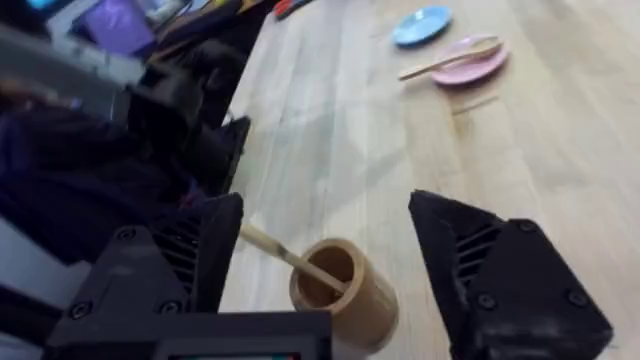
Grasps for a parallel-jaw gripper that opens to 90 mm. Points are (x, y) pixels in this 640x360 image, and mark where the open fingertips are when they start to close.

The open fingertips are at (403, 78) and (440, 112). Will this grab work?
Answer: No

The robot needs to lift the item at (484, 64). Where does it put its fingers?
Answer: [[433, 88], [507, 41]]

